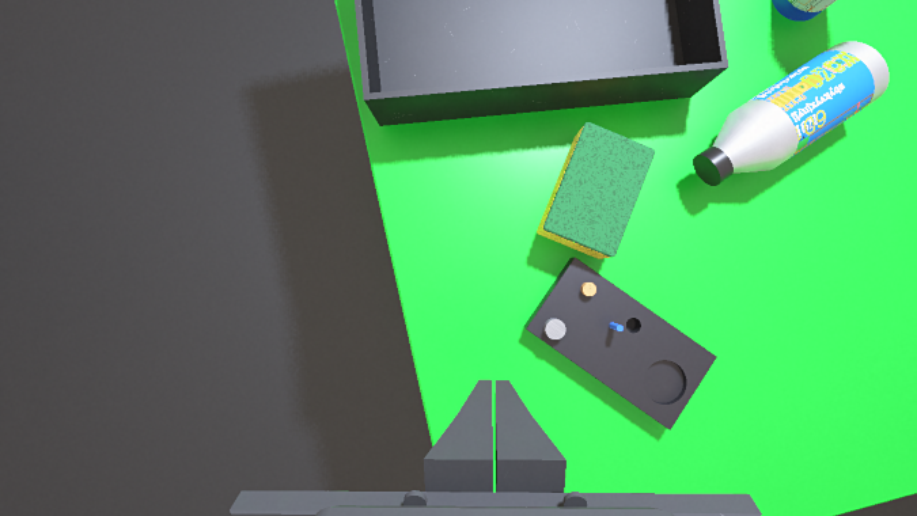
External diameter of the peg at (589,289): 1 centimeter
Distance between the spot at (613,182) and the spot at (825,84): 18 centimeters
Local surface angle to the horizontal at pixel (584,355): 0 deg
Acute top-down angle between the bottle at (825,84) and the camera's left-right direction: 33 deg
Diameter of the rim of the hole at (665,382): 4 centimeters
